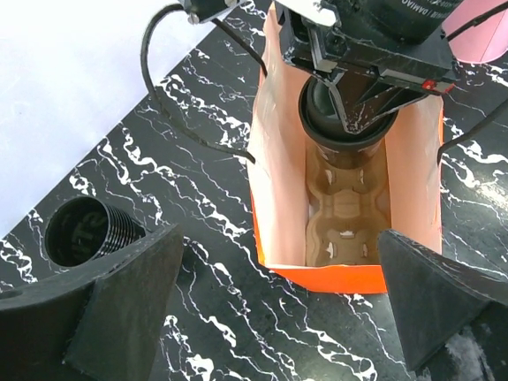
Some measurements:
[INFO] the small black disposable coffee cup at [87, 230] from gripper fingertips: 41.2 cm
